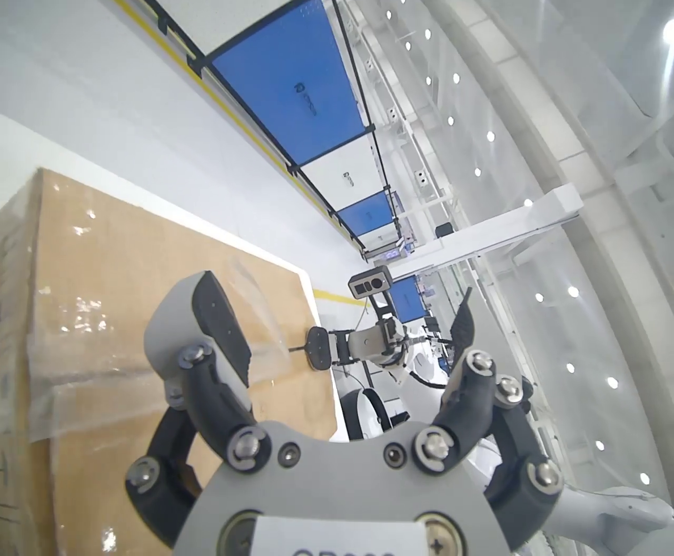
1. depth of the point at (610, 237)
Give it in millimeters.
approx. 3791 millimeters
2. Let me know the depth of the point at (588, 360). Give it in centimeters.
approx. 472.9 centimeters
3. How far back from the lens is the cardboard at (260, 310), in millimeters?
approx. 271 millimeters
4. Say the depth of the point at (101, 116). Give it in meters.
approx. 1.022 meters
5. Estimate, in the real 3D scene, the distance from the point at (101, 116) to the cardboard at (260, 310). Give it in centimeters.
approx. 144.3 centimeters
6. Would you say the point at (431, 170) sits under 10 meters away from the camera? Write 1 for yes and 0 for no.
1
